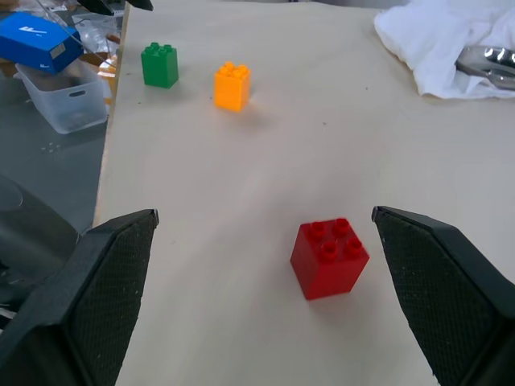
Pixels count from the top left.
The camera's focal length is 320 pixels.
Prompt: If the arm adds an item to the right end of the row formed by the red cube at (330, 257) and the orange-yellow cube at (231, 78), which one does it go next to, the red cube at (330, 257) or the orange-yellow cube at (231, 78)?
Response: the red cube

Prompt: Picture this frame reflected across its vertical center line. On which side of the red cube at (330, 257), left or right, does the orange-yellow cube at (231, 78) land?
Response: right

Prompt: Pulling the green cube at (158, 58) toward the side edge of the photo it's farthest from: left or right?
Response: right

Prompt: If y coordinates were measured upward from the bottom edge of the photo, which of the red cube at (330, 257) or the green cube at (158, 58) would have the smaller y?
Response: the red cube

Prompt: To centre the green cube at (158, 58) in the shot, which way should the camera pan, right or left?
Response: left

